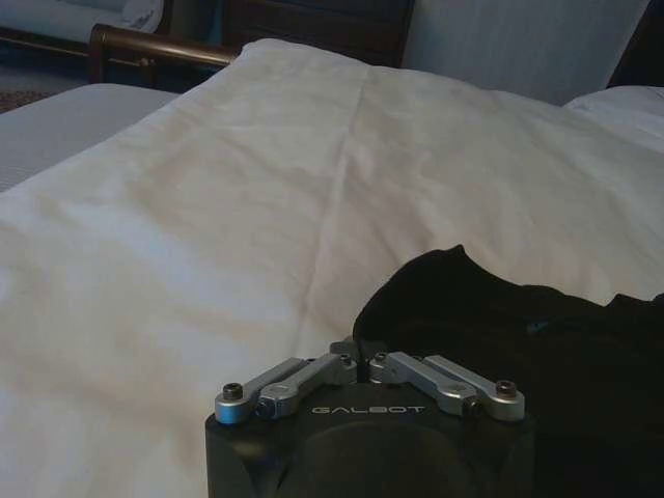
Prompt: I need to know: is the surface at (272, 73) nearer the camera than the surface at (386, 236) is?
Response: no

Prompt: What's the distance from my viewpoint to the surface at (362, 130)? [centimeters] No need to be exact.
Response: 59 centimetres

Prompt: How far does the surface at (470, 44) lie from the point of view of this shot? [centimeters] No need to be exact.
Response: 291 centimetres

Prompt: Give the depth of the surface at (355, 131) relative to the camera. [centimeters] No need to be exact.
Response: 58 centimetres

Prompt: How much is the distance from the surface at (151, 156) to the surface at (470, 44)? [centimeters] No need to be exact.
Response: 307 centimetres

